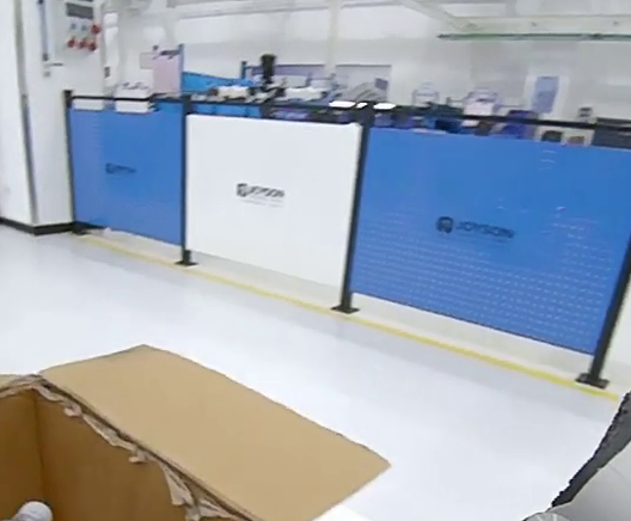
Out of the spot at pixel (253, 120) and the box at (226, 431), which one is the farther away? Answer in a sentence.
From the camera's viewpoint, the farther of the spot at pixel (253, 120) and the box at (226, 431) is the spot at pixel (253, 120).

please estimate depth for the spot at pixel (170, 220)
Use m. Answer in a sentence.
The spot at pixel (170, 220) lies at roughly 4.26 meters from the camera.

distance camera the spot at pixel (498, 245)
Use m. Answer in a sentence.
The range from the camera to the spot at pixel (498, 245) is 2.94 meters.

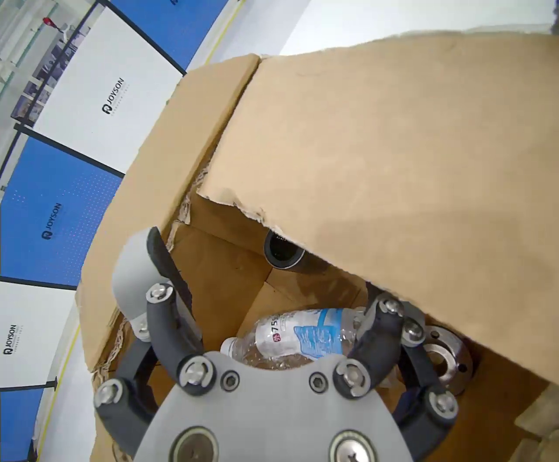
Out of the spot at pixel (84, 382) and the spot at pixel (78, 266), which one is the farther away? Answer in a sentence.
From the camera's viewpoint, the farther of the spot at pixel (84, 382) and the spot at pixel (78, 266) is the spot at pixel (78, 266).

please estimate depth for the spot at pixel (191, 385)
Use m. Answer in a sentence.
The spot at pixel (191, 385) lies at roughly 0.06 meters from the camera.

distance camera the spot at pixel (164, 74)
Use m. Answer in a sentence.
The range from the camera to the spot at pixel (164, 74) is 2.23 meters.

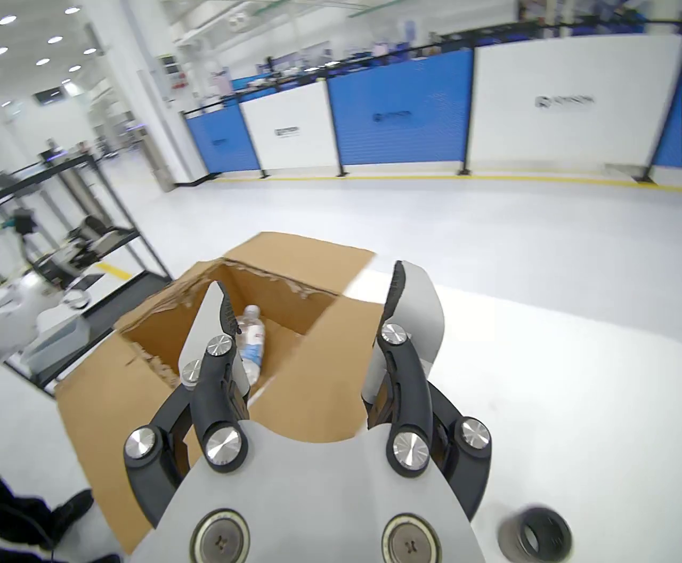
Out of the spot at pixel (582, 189) and the spot at pixel (540, 286), which one is the farther away? Answer in a sentence.
From the camera's viewpoint, the farther of the spot at pixel (582, 189) and the spot at pixel (540, 286) is the spot at pixel (582, 189).

please estimate depth for the spot at pixel (571, 236)
Use m. Answer in a sentence.
The spot at pixel (571, 236) lies at roughly 1.45 meters from the camera.

distance camera the spot at pixel (316, 230)
Use m. Answer in a sentence.
The range from the camera to the spot at pixel (316, 230) is 2.31 meters.

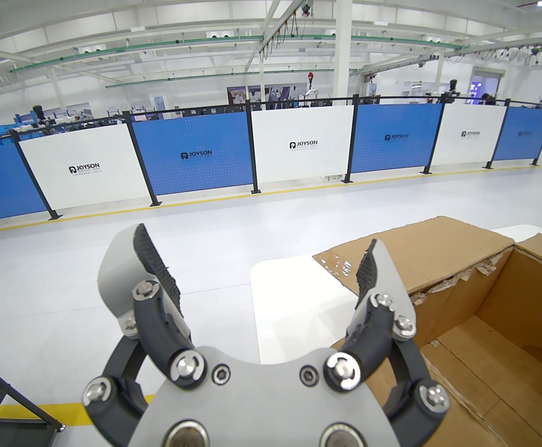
Out of the pale grey floor at (275, 221) and the bright ceiling at (165, 43), which one is the farther away? Answer in a sentence.
From the camera's viewpoint, the farther of the pale grey floor at (275, 221) and the bright ceiling at (165, 43) is the bright ceiling.

please estimate depth for the spot at pixel (204, 180)
Use m. Answer in a sentence.
The spot at pixel (204, 180) lies at roughly 2.77 meters from the camera.

distance camera the spot at pixel (265, 19)
Use m. Answer in a sentence.
The range from the camera to the spot at pixel (265, 19) is 6.29 meters.

